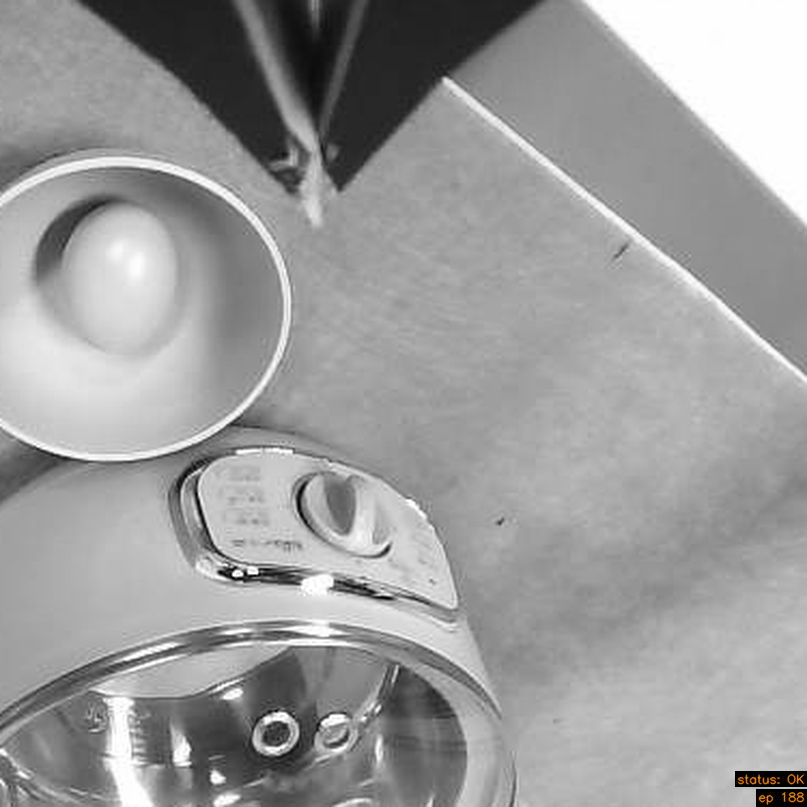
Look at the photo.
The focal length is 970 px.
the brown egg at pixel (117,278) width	0.043 m
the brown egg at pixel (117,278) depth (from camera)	0.351 m
